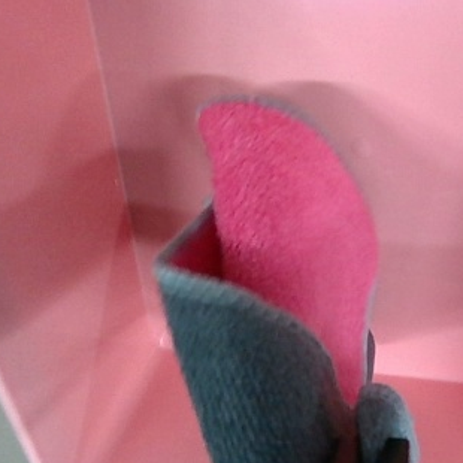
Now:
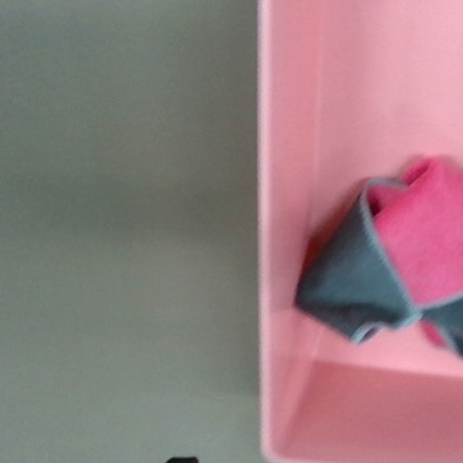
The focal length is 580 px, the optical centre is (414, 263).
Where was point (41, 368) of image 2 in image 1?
out of view
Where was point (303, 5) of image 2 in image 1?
out of view
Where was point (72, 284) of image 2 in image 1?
out of view
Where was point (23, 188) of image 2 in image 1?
out of view
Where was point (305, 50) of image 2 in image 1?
out of view
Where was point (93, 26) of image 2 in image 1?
out of view
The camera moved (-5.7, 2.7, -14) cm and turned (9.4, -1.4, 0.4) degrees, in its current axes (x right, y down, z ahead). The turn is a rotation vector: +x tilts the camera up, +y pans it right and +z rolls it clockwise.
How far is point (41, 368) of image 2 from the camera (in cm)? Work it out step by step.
Match in image 1: out of view, so can't triangulate
Depth by eye: about 47.9 cm
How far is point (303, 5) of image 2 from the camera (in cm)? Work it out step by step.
Match in image 1: out of view, so can't triangulate
Depth by eye: about 30.0 cm
